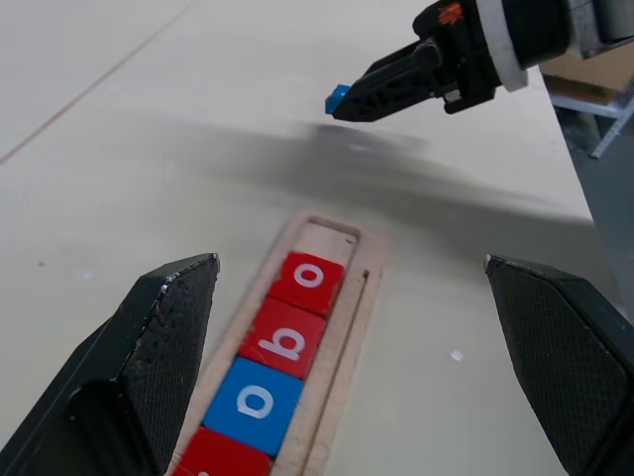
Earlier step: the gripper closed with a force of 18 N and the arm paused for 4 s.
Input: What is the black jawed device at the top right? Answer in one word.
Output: Gripper
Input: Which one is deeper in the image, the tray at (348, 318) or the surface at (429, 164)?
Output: surface at (429, 164)
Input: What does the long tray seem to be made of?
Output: The long tray seems to be made of wood.
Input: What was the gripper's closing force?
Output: The gripper's closing force was 18 N.
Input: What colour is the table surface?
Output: The table surface is white.
